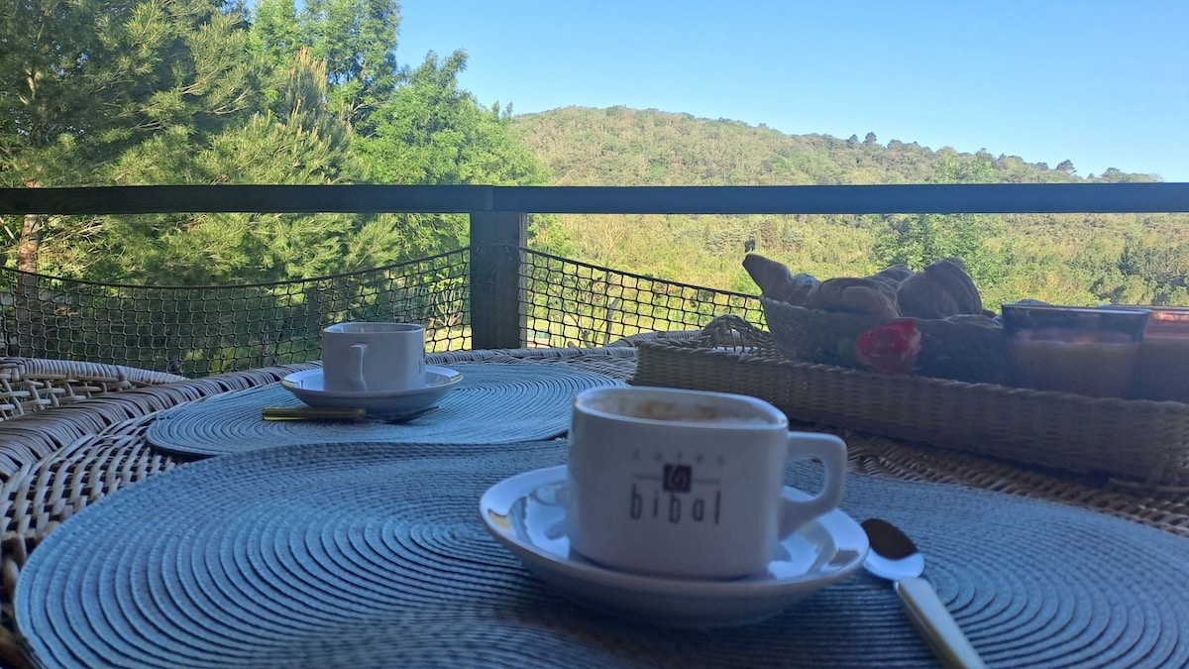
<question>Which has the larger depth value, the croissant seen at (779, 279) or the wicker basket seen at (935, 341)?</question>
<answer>The croissant is the more distant one.</answer>
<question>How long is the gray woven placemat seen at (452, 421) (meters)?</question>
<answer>I'd guess 0.312m.</answer>
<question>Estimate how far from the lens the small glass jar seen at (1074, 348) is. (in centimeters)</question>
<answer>The camera is 58.1cm from the small glass jar seen at (1074, 348).</answer>
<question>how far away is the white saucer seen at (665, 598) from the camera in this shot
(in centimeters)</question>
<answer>36.0cm from the camera.</answer>
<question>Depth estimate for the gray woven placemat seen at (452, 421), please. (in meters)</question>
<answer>Looks like 0.680m.</answer>
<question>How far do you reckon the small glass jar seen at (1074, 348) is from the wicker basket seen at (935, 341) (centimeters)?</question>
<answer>~8.3cm</answer>
